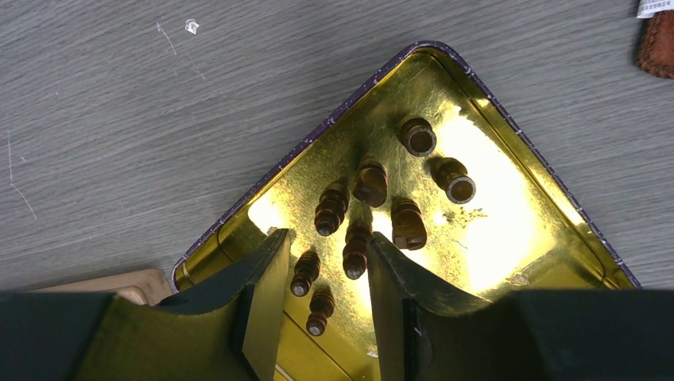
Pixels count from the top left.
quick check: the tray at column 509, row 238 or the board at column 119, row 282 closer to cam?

The nearer one is the tray.

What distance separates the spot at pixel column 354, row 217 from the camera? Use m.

0.204 m from the camera.

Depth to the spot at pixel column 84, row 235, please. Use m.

About 0.241 m.

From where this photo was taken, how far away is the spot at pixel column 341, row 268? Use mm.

Looks like 215 mm.

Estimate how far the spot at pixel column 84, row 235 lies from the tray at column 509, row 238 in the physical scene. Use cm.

28.0 cm

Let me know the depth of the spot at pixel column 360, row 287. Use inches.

Its depth is about 8.6 in.

